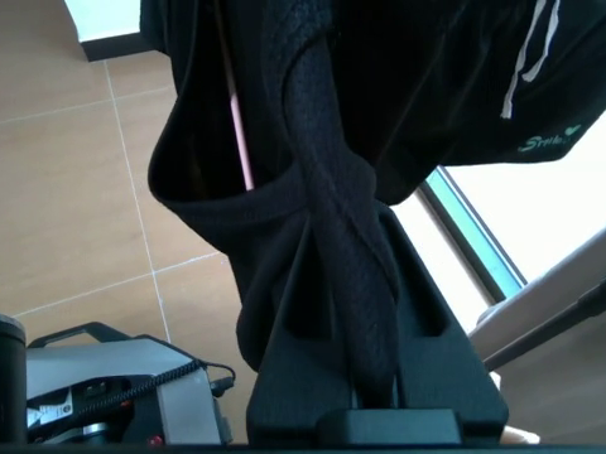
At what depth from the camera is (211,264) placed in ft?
4.290

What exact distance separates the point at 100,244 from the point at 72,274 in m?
0.122

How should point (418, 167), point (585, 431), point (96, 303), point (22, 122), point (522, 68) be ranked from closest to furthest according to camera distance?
1. point (522, 68)
2. point (418, 167)
3. point (585, 431)
4. point (96, 303)
5. point (22, 122)

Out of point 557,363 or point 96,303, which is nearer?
point 557,363

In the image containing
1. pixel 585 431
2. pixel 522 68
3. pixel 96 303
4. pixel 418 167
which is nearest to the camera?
pixel 522 68

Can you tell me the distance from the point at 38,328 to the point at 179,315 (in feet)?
1.287

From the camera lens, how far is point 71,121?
5.256 ft

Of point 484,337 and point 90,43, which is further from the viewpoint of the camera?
point 90,43

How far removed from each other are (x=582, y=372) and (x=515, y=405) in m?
0.269

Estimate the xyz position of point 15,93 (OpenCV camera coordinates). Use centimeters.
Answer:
(-115.0, -53.5, 166.3)

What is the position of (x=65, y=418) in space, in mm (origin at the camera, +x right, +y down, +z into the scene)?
(-495, 400, 856)

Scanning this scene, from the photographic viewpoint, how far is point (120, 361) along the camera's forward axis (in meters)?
0.882

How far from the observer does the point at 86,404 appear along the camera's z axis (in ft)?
2.842

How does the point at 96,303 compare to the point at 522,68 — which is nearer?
the point at 522,68

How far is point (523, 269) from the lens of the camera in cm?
120.7

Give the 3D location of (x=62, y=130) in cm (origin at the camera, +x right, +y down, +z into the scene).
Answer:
(-91.3, -36.8, 157.6)

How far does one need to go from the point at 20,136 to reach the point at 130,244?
0.670 metres

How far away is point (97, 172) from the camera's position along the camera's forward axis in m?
1.480

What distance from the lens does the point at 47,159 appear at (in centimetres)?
149.8

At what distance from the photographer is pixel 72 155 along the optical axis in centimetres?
151.2

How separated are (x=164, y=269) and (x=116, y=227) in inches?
9.21

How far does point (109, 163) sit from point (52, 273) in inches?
17.60

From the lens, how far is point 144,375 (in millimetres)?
868
